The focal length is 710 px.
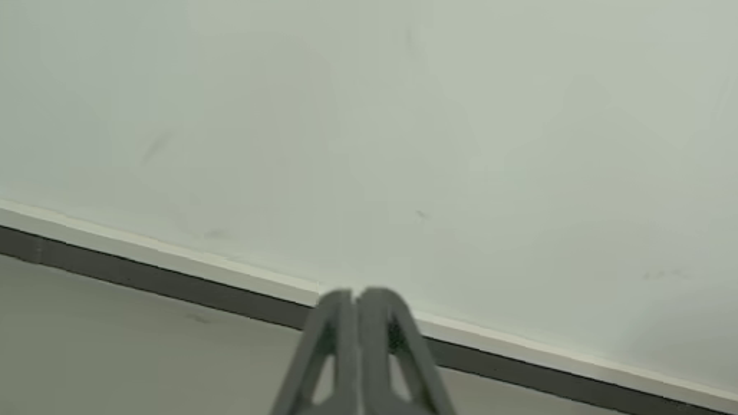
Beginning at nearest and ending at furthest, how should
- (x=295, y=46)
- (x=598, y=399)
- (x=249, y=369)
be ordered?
(x=295, y=46), (x=249, y=369), (x=598, y=399)

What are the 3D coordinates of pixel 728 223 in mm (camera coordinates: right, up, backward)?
(357, -16, -711)

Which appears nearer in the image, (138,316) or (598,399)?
(138,316)

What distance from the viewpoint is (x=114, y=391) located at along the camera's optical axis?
0.609m

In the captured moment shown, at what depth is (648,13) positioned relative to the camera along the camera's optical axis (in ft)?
1.915

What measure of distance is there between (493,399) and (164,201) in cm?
40.9

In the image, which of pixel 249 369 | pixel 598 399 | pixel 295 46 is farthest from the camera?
pixel 598 399

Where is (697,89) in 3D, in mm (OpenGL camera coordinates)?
(286, 103, -624)

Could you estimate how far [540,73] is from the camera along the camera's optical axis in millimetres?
609

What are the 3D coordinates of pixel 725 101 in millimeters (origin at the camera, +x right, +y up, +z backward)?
(316, 94, -632)

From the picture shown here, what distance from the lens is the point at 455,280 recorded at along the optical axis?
0.738 meters

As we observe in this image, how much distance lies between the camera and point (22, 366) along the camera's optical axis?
594 mm

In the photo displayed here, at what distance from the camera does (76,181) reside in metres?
0.649

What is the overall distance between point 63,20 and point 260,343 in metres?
0.359

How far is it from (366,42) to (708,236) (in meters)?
0.404

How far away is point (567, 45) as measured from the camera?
0.596 meters

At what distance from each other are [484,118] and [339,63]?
0.139 m

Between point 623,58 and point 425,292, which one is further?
point 425,292

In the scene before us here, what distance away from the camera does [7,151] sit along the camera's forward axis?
0.626 metres

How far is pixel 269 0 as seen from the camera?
0.562m

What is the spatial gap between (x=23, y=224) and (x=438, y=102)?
41.0cm

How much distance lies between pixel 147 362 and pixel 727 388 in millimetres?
673

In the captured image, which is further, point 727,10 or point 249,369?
point 249,369
